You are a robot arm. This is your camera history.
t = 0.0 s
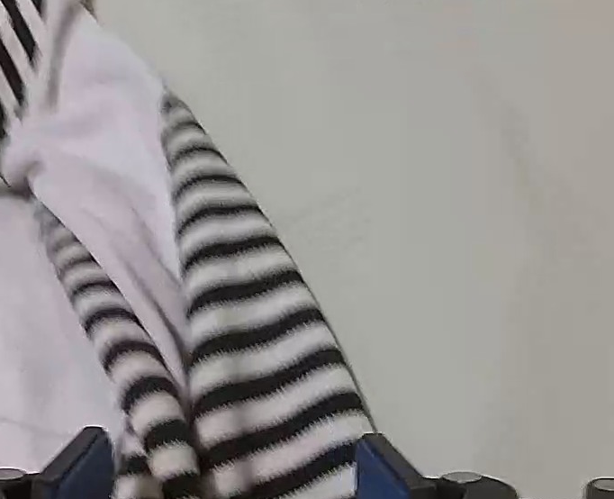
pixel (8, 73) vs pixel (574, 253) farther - pixel (8, 73)
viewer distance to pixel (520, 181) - 25.5 cm
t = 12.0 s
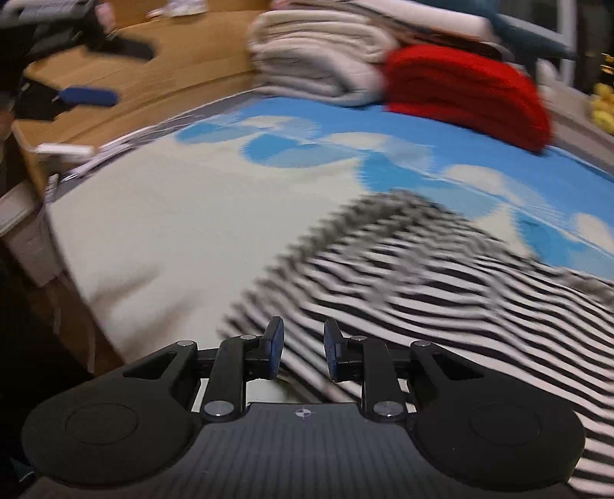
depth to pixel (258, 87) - 104.1 cm
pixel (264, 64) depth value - 94.7 cm
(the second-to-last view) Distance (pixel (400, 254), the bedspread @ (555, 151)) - 8.3 cm
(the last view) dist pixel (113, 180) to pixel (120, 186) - 5.4 cm
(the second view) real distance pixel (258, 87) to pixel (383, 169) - 84.9 cm
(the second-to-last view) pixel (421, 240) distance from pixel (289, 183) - 5.6 cm
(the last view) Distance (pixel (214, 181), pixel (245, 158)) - 10.1 cm
